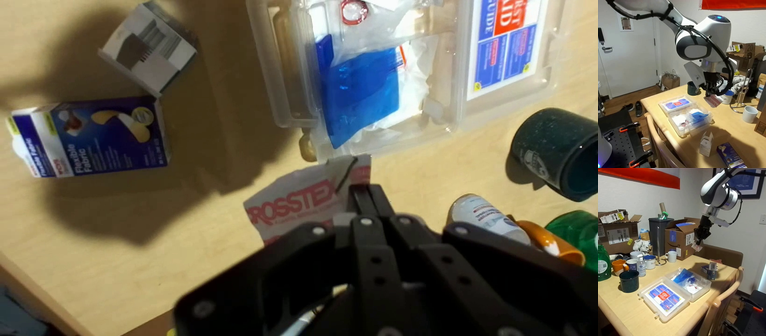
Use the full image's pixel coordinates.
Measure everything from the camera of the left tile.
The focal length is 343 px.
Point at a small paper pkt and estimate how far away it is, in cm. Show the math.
Location: (299, 199)
Edges: (248, 217), (370, 180)
Apparent size = √((370 - 248)² + (217 - 180)²) = 127 px
Actual size ≈ 6.7 cm
Distance from the camera = focal length × actual size / apparent size = 343 × 6.7 / 127 = 18.1 cm
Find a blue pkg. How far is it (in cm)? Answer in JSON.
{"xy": [363, 91], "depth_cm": 38.2}
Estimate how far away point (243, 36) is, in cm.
35.5
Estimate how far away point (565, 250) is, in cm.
51.6
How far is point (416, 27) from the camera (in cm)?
38.4
